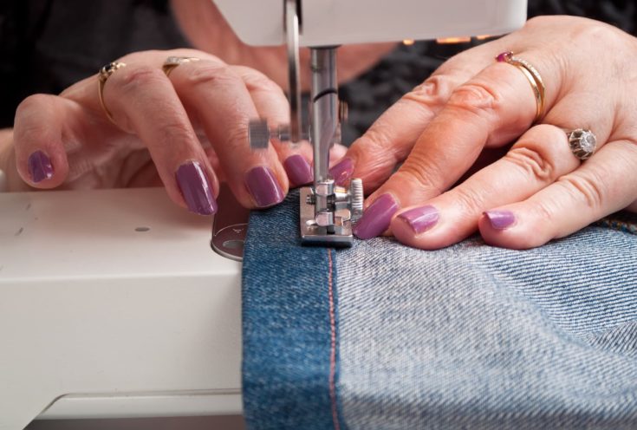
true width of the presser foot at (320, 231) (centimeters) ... 2
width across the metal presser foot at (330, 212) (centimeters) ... 2
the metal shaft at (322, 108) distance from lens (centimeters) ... 33
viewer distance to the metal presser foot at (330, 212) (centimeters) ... 34
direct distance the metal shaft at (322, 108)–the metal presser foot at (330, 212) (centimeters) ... 3
